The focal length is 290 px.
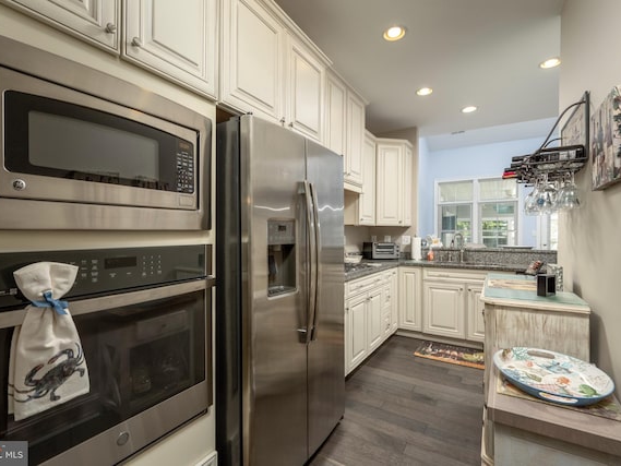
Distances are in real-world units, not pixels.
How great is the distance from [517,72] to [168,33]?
313 cm

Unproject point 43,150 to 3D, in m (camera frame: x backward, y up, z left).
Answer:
(-0.72, 0.21, 0.68)

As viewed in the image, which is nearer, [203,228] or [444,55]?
[203,228]

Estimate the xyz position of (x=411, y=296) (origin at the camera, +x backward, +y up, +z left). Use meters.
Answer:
(-3.73, -0.80, -1.27)

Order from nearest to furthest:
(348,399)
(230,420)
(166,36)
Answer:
(166,36), (230,420), (348,399)

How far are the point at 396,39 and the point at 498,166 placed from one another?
16.1 ft

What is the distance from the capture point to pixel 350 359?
2560 mm

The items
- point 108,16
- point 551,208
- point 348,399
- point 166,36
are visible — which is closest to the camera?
point 108,16

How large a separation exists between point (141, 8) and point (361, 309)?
2544mm

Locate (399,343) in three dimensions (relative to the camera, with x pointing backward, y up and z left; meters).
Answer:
(-3.57, -1.33, -1.07)

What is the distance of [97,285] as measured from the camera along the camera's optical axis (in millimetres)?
821

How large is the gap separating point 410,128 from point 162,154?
401 centimetres

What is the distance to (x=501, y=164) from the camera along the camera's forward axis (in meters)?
6.07

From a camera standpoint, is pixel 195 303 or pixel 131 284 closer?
pixel 131 284

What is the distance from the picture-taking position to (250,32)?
1.48 meters

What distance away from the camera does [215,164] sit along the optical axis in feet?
4.14

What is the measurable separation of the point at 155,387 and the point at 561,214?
2.58m

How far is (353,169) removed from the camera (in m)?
2.96

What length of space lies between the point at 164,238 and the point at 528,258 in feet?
13.0

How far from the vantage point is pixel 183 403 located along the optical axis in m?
1.08

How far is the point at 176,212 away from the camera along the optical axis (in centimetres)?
104

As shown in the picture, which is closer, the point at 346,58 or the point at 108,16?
the point at 108,16

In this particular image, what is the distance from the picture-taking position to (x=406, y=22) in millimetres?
2134
